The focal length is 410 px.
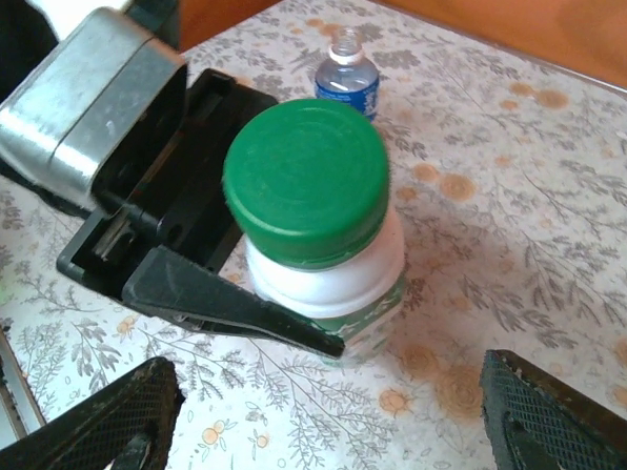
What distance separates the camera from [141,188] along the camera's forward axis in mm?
147

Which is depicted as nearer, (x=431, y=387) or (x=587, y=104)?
(x=431, y=387)

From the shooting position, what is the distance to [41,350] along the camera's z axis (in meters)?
0.384

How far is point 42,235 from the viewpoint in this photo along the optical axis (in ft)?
1.543

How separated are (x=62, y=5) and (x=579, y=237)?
0.437 metres

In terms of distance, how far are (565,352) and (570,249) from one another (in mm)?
107

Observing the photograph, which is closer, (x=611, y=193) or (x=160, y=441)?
(x=160, y=441)

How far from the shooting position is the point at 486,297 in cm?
36.5

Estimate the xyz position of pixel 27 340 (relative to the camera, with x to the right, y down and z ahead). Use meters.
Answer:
(-0.272, 0.100, 0.391)

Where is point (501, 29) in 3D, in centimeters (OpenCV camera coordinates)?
(29.0, -31.6, 62.1)

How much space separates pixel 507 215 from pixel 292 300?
0.358 metres

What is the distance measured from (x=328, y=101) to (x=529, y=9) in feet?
2.079

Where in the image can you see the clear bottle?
(347,75)

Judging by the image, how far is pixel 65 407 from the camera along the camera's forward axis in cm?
34.9

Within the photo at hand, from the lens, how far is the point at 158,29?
0.107 m

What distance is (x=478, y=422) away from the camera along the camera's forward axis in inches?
12.04

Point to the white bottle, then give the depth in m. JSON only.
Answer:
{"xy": [336, 281], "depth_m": 0.112}

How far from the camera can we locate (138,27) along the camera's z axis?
97mm

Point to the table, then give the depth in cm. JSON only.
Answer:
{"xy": [531, 223], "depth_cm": 40.7}

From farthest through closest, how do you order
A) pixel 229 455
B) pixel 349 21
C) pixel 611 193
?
1. pixel 349 21
2. pixel 611 193
3. pixel 229 455
